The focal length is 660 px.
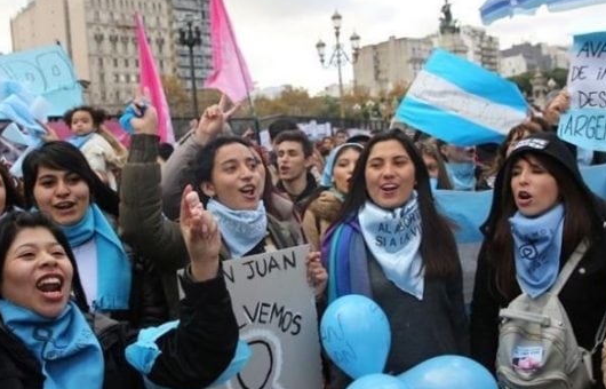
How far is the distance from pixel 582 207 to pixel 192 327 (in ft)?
5.37

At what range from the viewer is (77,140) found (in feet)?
17.9

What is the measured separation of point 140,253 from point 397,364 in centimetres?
114

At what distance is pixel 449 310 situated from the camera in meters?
2.86

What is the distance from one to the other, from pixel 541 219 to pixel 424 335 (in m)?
0.65

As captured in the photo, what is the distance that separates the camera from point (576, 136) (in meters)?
3.49

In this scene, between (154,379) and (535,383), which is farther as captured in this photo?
(535,383)

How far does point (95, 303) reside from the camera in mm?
2574

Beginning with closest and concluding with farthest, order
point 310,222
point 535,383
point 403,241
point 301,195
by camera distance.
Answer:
point 535,383
point 403,241
point 310,222
point 301,195

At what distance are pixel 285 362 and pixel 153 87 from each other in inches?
165

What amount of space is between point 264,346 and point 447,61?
341 cm

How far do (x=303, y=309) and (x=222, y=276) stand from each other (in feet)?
2.77

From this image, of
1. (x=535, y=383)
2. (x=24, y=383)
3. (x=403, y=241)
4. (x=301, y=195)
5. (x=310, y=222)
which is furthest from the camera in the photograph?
(x=301, y=195)

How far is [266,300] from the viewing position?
2619 millimetres

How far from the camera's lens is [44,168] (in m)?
2.79

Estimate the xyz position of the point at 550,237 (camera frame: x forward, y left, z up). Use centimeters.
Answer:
(260, -95, -17)

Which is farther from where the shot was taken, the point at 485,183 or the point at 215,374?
the point at 485,183

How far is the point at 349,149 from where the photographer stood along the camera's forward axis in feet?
13.0

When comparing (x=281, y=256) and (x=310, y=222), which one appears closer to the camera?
(x=281, y=256)

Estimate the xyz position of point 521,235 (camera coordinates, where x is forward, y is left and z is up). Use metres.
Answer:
(2.65, -0.86, -0.16)

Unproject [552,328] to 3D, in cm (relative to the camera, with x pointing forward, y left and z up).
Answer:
(244, -90, -49)

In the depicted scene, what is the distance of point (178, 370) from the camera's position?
1909 millimetres

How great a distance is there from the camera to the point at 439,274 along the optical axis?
281 centimetres
